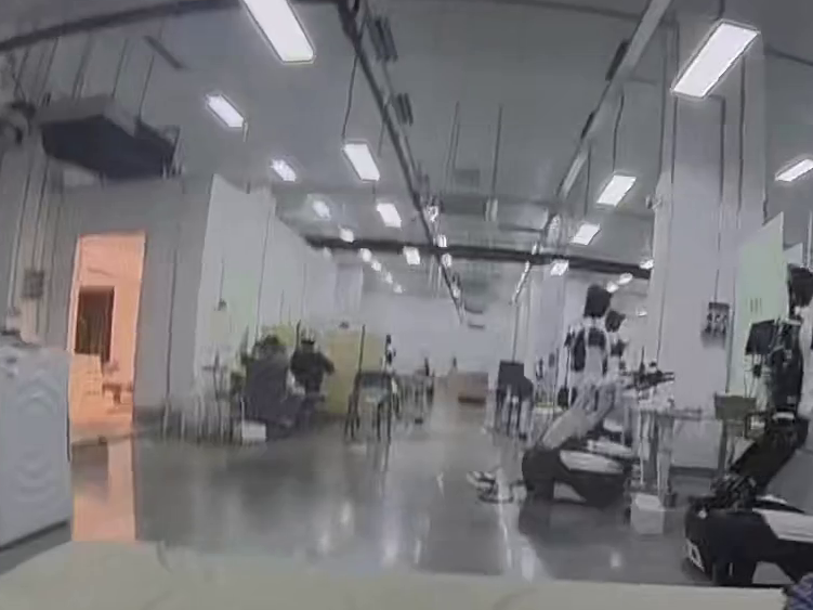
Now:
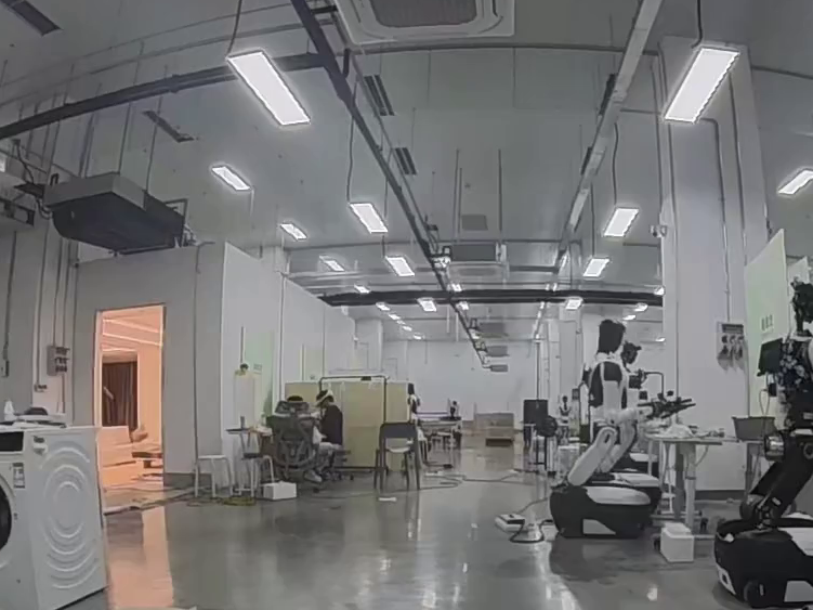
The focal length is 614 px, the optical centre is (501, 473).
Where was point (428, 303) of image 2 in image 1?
[412, 255]
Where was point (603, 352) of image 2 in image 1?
[588, 317]
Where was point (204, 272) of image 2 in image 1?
[189, 205]
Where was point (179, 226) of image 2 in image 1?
[168, 156]
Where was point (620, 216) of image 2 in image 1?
[616, 184]
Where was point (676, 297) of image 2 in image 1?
[664, 271]
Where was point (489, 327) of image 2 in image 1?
[472, 284]
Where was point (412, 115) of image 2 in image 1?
[417, 62]
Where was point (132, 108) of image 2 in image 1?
[132, 31]
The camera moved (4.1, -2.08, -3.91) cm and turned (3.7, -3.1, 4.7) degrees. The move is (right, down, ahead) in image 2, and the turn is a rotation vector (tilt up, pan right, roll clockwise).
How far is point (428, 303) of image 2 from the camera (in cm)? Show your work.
Match in image 1: (412, 255)
Lens distortion: too large to triangulate
Depth by eye ≈ 808.6 cm
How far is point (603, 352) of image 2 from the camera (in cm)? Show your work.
Match in image 1: (588, 317)
Lens distortion: small
With the camera's turn undone = (588, 317) rotated by (-3.7, 3.1, -4.7) degrees = (609, 350)
Disparity in x = 609 − 603 = 6 px, too small to triangulate
Depth by eye ≈ 441.9 cm
